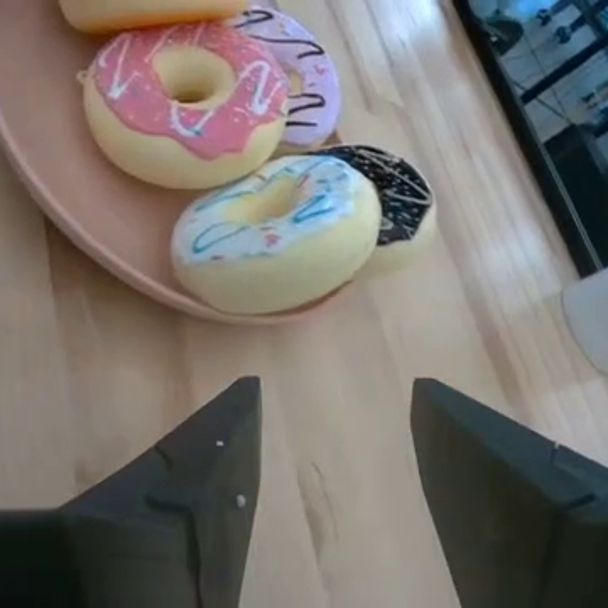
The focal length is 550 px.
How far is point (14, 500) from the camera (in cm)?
16.2
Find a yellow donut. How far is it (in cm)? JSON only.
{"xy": [276, 235], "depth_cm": 18.6}
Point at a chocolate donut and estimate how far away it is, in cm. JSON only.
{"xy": [407, 210], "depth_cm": 26.0}
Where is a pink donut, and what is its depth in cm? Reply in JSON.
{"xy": [269, 26], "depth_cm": 27.7}
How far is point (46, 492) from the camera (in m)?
0.169
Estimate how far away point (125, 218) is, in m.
0.225
